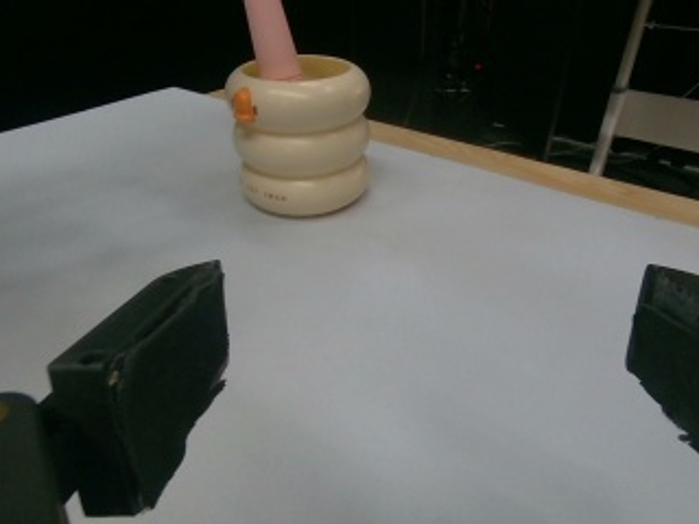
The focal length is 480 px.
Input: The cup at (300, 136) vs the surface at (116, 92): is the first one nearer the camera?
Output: Yes
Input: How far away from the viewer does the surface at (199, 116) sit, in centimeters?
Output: 55.5 cm
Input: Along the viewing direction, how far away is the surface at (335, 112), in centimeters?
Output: 32.0 cm
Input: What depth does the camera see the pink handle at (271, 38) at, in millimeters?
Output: 323 mm
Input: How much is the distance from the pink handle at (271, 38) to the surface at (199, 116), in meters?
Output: 0.261 m
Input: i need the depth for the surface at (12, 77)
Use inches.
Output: 31.8 in
